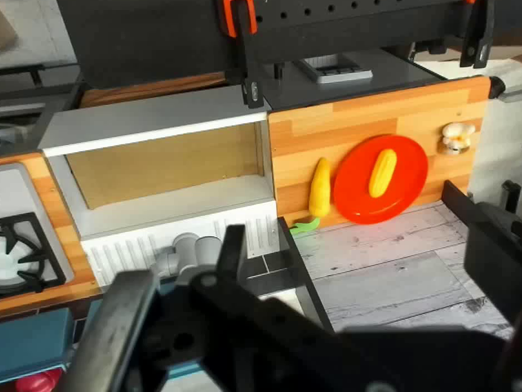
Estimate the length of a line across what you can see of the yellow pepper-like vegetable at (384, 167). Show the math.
Physical size ≈ 10.4 cm
Opposite edges: (374, 198), (390, 149)
Apparent size = √((390 - 374)² + (198 - 149)²) = 52 px
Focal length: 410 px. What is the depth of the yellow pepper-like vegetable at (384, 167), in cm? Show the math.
Depth = focal length × physical size / apparent size = 410 × 10.4 / 52 = 82.0 cm
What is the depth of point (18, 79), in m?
1.005
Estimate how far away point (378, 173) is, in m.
0.775
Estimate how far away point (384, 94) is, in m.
0.701
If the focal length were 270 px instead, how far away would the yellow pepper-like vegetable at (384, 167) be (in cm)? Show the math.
Depth = focal length × physical size / apparent size = 270 × 10.4 / 52 = 54.0 cm
